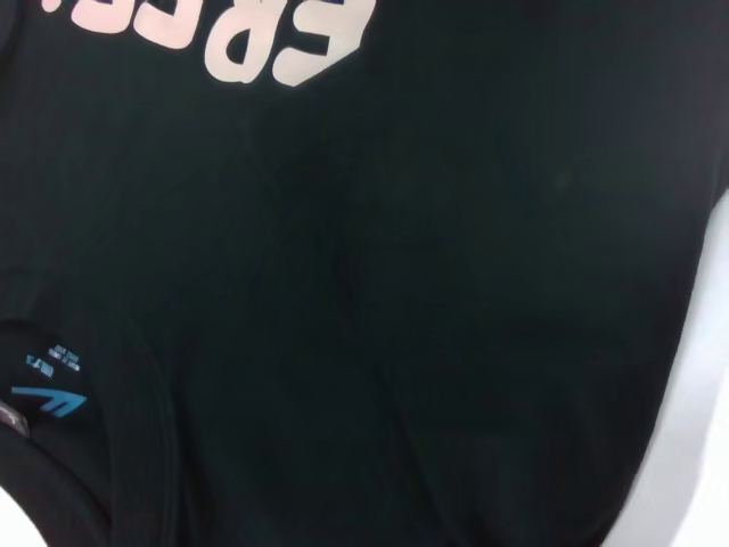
Tell me the distance from the viewpoint to the label at pixel x=52, y=394.
Answer: The camera is 0.277 m from the label at pixel x=52, y=394.
What's the depth to pixel x=362, y=179?
Answer: 0.239 m or so.
Where along the depth axis is pixel x=311, y=378, counting from the camera?
Answer: Roughly 0.233 m.
Estimate the camera's range to pixel x=35, y=205.
Answer: Roughly 0.301 m from the viewpoint.
